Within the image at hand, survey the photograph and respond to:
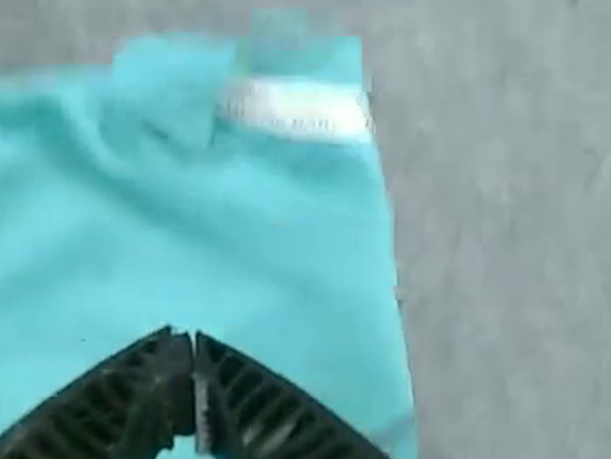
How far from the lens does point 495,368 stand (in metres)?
0.26

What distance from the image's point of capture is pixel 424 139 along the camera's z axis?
242 mm

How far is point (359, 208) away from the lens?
0.24m

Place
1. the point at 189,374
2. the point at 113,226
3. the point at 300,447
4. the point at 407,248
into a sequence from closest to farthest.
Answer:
the point at 300,447, the point at 189,374, the point at 113,226, the point at 407,248

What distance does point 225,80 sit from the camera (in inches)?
8.68

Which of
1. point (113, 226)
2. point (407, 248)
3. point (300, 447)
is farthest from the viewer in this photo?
point (407, 248)

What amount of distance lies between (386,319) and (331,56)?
80mm

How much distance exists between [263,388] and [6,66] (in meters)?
0.13

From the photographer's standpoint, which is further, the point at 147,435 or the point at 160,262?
the point at 160,262

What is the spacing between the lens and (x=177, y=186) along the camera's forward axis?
8.40 inches

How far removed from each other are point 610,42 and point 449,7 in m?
0.06

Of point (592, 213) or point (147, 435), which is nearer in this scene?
point (147, 435)

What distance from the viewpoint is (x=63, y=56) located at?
20.5cm

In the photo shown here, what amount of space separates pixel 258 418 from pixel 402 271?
137 mm

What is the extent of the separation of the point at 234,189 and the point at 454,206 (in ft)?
0.23

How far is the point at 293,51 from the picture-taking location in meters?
0.23

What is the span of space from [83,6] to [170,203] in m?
0.06

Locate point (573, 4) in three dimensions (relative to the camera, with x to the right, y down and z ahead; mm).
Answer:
(84, -71, 258)

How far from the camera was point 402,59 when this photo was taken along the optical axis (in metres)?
0.24

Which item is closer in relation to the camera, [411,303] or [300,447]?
[300,447]

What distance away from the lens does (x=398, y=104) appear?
238 mm

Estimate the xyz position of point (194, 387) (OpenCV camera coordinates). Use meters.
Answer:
(-0.018, 0.025, 0.125)

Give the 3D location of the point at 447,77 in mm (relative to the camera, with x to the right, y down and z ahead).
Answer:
(43, -46, 244)
